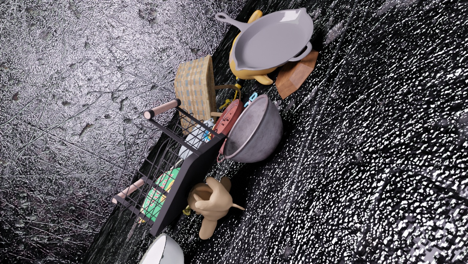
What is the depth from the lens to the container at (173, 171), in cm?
69.4
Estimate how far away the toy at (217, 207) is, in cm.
63.7
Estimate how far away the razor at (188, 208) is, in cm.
87.2
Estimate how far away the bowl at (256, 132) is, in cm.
65.6
